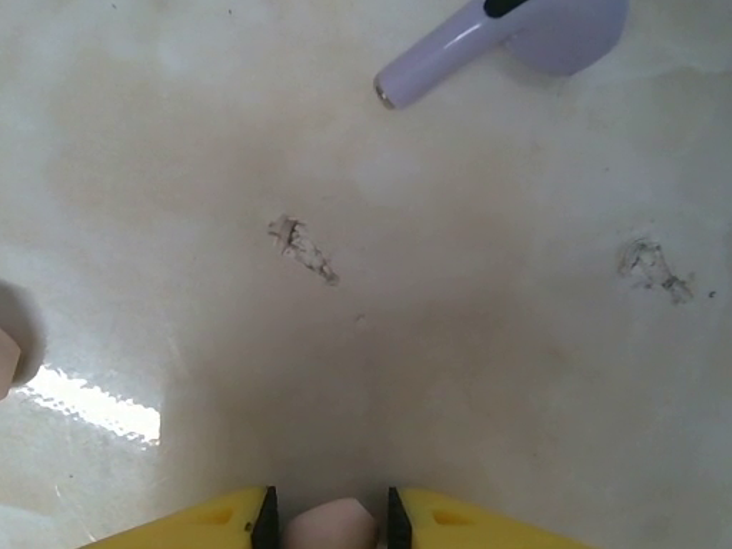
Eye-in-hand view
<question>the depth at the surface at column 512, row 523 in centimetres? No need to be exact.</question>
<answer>8 cm</answer>
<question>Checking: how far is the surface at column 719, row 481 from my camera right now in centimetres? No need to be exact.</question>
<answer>9 cm</answer>
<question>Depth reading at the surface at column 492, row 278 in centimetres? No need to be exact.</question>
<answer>9 cm</answer>
